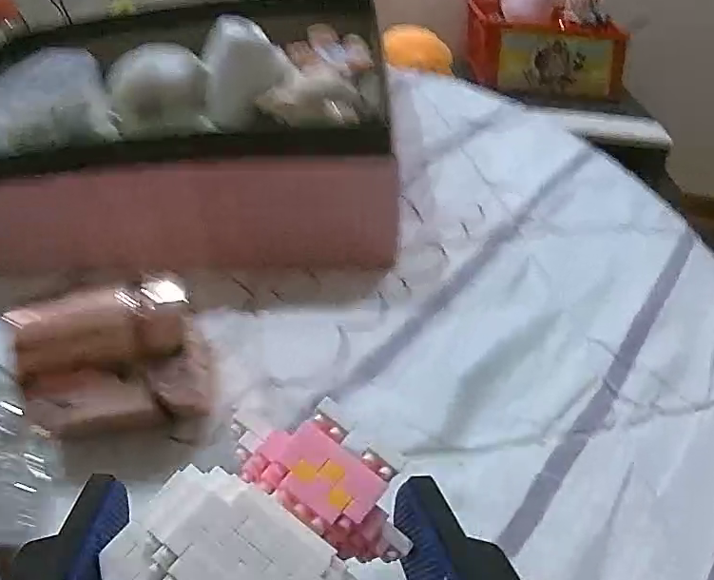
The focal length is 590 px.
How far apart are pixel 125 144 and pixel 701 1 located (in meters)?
1.509

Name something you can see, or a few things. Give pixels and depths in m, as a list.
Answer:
- rose-gold cup (108,355): 0.143 m

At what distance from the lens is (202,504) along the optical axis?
8.7 centimetres

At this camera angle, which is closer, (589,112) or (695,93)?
(589,112)

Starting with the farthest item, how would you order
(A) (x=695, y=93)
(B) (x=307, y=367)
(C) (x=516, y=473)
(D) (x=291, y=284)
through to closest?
(A) (x=695, y=93) → (D) (x=291, y=284) → (B) (x=307, y=367) → (C) (x=516, y=473)

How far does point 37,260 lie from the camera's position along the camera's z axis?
0.219 meters

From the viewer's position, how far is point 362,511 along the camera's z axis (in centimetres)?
9.6

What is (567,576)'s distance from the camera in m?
0.125

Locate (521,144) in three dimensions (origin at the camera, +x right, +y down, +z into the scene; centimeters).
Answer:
(8.7, -7.6, 29.3)

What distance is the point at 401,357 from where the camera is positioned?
0.183m

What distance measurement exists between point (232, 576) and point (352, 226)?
144mm

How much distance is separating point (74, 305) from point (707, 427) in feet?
0.633

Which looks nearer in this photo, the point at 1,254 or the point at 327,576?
the point at 327,576

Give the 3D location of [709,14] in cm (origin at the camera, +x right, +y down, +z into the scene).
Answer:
(91.2, -69.5, 115.9)

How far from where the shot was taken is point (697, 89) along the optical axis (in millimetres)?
1292

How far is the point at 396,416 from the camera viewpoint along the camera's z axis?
0.165m

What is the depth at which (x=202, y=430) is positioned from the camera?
0.163 m
